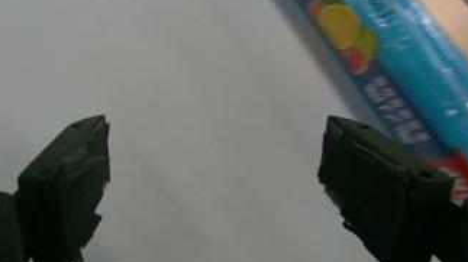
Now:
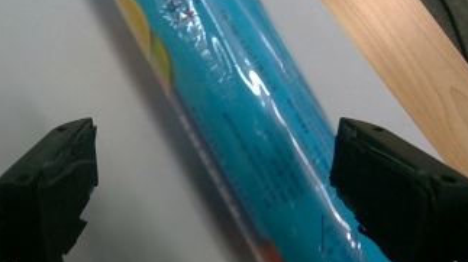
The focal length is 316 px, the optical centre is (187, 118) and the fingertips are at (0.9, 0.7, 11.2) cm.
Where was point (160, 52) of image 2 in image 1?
[366, 43]
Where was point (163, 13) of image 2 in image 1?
[372, 12]
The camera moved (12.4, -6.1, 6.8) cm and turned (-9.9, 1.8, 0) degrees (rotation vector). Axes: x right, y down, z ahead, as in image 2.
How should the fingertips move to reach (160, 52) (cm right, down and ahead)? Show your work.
Match in image 1: (366, 43)
Lens distortion: small
With the camera's turn undone = (366, 43) rotated by (9.9, -1.8, 0) degrees = (363, -16)
Parallax in x = 363 − 160 = 203 px
Pixels from centre = 363 − 187 = 176 px
Depth = (focal length × move right − pixels from centre × move ahead) ÷ parallax = (316 × 12.4 − 176 × 6.8) ÷ 203 = (3918.4 − 1196.8) ÷ 203 = 2721.6 ÷ 203 = 13.4 cm
Right of the camera = (x − centre x) × depth ÷ focal length = (160 − 187) × 13.4 ÷ 316 = -1.1 cm
Down from the camera = (y − centre y) × depth ÷ focal length = (52 − 118) × 13.4 ÷ 316 = -2.8 cm
Offset = (right, down, depth) − fingertips = (-1.1, -2.8, 13.4) − (0.9, 0.7, 11.2) = (-2.0, -3.5, 2.2) cm
Between the fingers? no
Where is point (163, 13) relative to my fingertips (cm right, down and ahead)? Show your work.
Match in image 1: (372, 12)
Lens distortion: small
With the camera's turn undone = (372, 12) rotated by (9.9, -1.8, 0) degrees = (372, -50)
Parallax in x = 372 − 163 = 209 px
Pixels from centre = 372 − 187 = 185 px
Depth = (focal length × move right − pixels from centre × move ahead) ÷ parallax = (316 × 12.4 − 185 × 6.8) ÷ 209 = (3918.4 − 1258) ÷ 209 = 2660.4 ÷ 209 = 12.7 cm
Right of the camera = (x − centre x) × depth ÷ focal length = (163 − 187) × 12.7 ÷ 316 = -1.0 cm
Down from the camera = (y − centre y) × depth ÷ focal length = (13 − 118) × 12.7 ÷ 316 = -4.2 cm
Offset = (right, down, depth) − fingertips = (-1.0, -4.2, 12.7) − (0.9, 0.7, 11.2) = (-1.9, -4.9, 1.5) cm
Between the fingers? no
